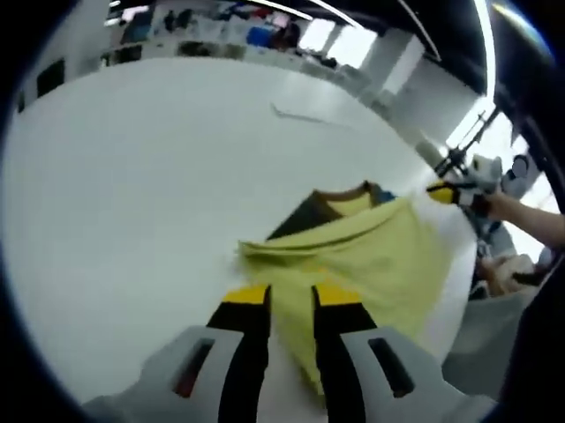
(1) Compute the norm of the vector from the big white round table located at x=132, y=194 to the short-sleeved garment located at x=371, y=251. Report lengths in cm.
Solution: Approximately 29.0 centimetres.
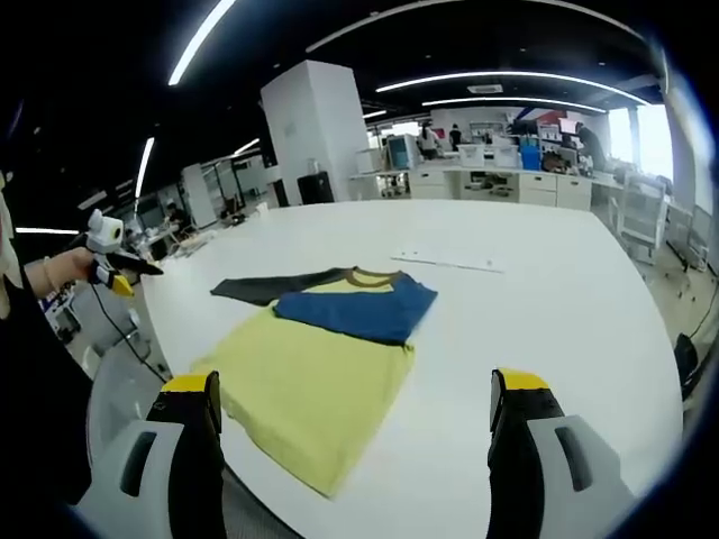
(2) Compute the norm of the vector from the sleeve located at x=269, y=286 to the surface at x=290, y=175. Report lengths in cm.
Solution: Approximately 312.8 centimetres.
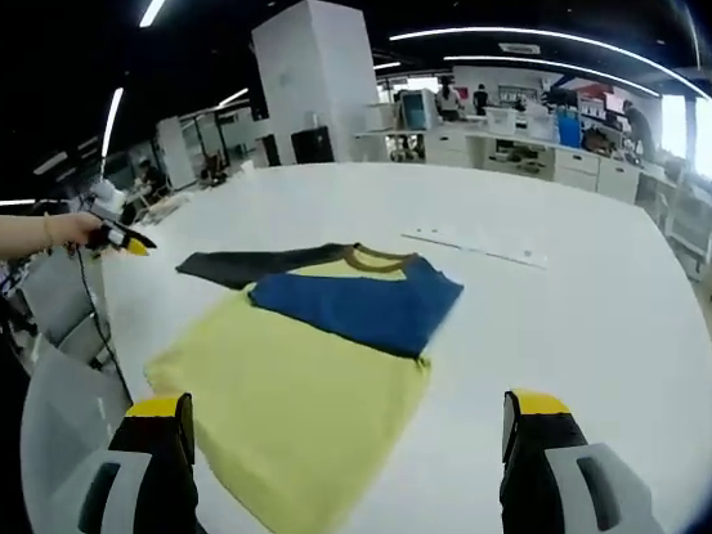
(3) Compute the norm of the vector from the garment located at x=314, y=354 to the large white table located at x=559, y=303. Report lengths in cm.
Solution: Approximately 36.0 centimetres.
